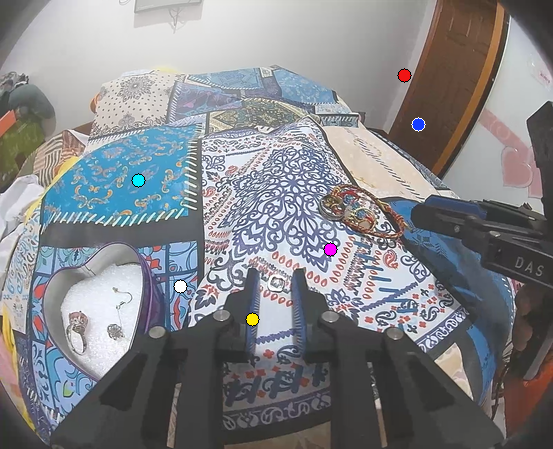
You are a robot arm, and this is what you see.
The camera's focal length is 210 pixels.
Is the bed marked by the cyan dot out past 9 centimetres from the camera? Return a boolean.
true
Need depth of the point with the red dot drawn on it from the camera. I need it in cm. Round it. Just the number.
143
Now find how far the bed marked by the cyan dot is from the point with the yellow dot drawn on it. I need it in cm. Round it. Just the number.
21
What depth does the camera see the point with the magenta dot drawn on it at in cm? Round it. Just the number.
14
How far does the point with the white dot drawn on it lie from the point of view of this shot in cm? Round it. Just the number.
14
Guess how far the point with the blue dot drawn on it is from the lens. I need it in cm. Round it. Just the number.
146
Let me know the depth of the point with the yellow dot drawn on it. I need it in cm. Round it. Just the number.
8
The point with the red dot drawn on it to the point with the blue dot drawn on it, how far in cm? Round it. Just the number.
56
